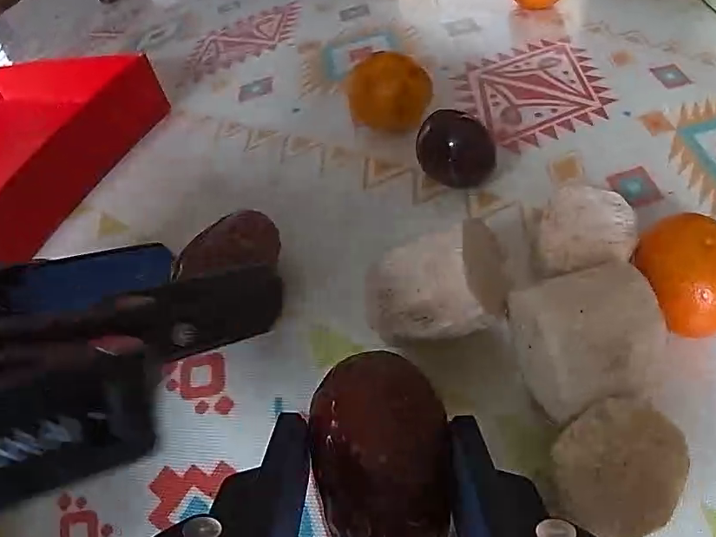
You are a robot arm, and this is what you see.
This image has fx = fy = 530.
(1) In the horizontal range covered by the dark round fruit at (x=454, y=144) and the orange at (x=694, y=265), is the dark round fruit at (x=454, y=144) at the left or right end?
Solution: left
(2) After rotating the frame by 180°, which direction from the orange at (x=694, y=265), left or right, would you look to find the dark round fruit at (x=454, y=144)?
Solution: right
